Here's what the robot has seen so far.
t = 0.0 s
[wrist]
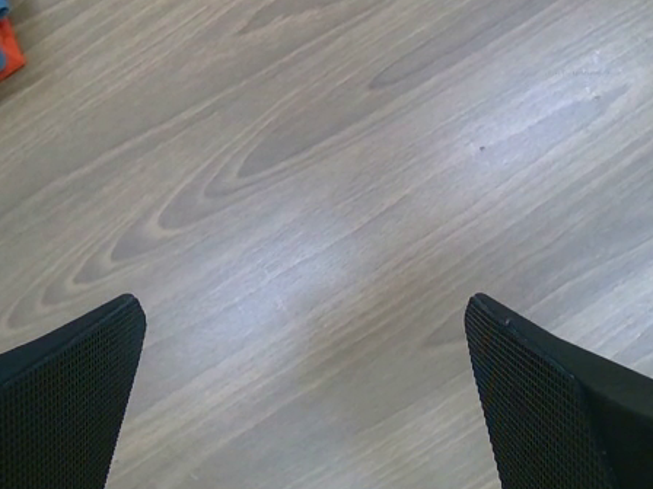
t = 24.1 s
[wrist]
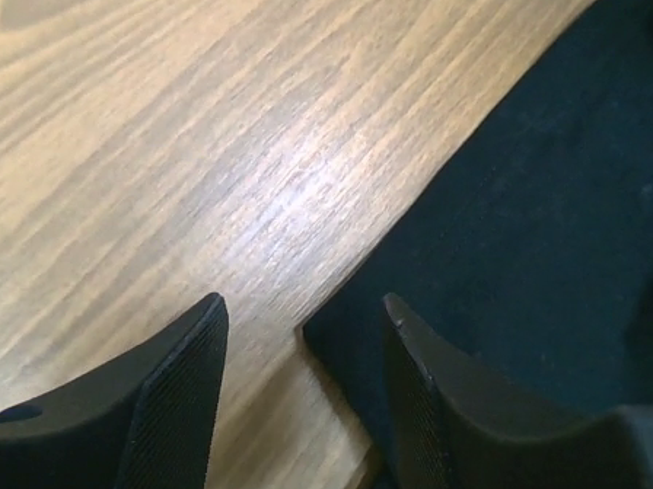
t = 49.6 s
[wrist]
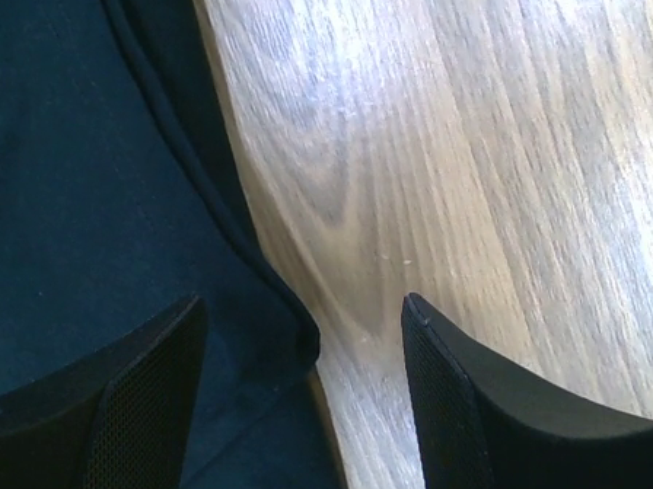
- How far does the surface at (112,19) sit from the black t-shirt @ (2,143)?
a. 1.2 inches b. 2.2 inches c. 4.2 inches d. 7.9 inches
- b
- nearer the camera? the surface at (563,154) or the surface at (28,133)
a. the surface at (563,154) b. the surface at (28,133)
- a
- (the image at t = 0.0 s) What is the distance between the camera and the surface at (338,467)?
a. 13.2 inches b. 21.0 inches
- a
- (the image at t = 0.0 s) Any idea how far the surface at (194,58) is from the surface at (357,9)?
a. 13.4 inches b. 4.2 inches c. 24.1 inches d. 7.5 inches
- b
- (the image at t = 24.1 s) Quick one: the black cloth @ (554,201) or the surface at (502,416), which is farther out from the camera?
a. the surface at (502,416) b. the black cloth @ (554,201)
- b
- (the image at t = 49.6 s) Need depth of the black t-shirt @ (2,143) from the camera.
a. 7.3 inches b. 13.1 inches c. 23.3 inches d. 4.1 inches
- a
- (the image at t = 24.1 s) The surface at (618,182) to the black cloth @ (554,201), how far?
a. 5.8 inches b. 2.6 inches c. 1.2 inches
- c
